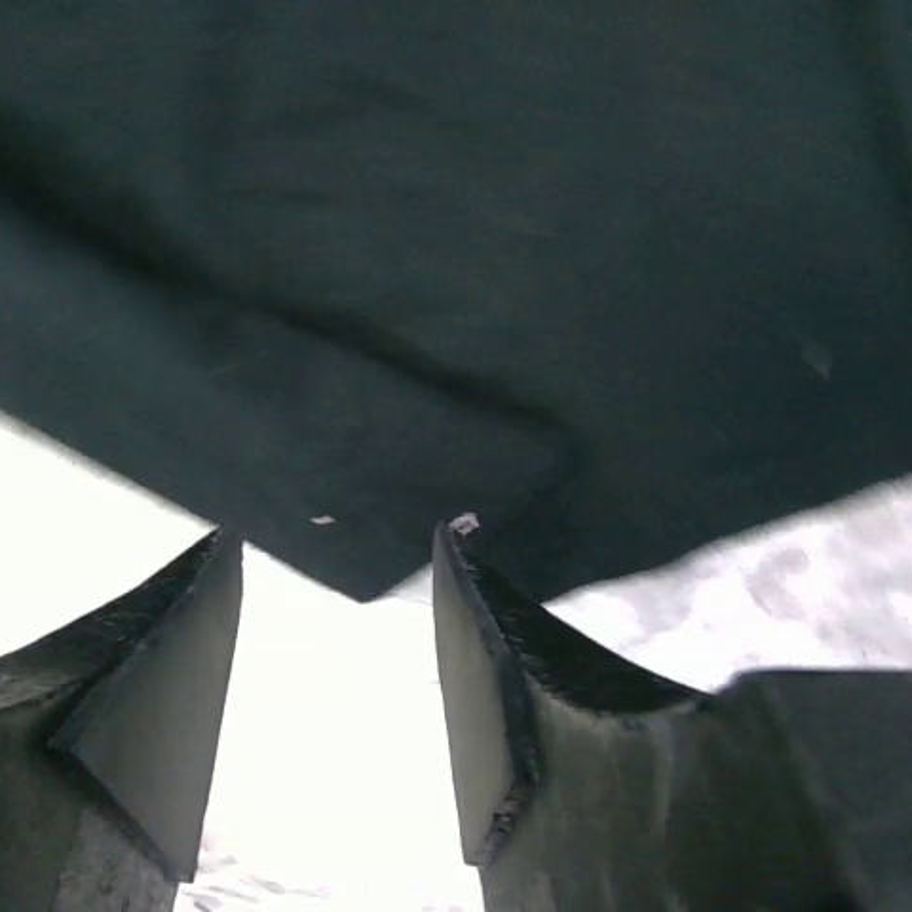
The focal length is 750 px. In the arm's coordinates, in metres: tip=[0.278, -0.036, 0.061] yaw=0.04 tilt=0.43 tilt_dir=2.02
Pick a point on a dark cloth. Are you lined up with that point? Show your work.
Dark cloth: at (580, 274)
Going straight down, the gripper lands at: (378, 433)
Error right in the image: about 0.045 m
Error up in the image: about 0.043 m
Image right, in the arm's axes = (cos(yaw), sin(yaw)) = (cos(0.04), sin(0.04)) = (0.999, 0.040)
Image up, in the arm's axes = (-sin(yaw), cos(yaw)) = (-0.040, 0.999)
Move = error right * image right + error up * image up = 0.045 * (0.999, 0.040) + 0.043 * (-0.040, 0.999) = (0.043, 0.045) m
Target = tip + move = (0.278, -0.036) + (0.043, 0.045) = (0.321, 0.009) m
Distance to move = sqrt(0.043^2 + 0.045^2) = 0.062 m
Lined up (within 0.02 m)? 0.062 >= 0.02, so no
